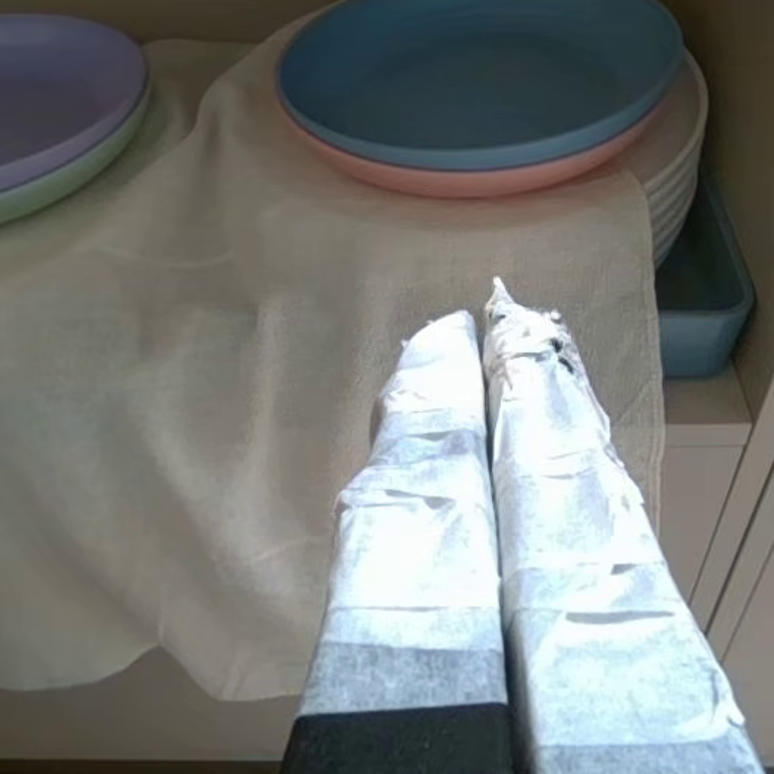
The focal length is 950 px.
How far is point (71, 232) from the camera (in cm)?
41.4
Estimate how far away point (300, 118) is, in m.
0.42
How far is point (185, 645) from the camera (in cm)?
48.4
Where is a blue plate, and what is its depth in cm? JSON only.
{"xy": [480, 69], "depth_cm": 49.7}
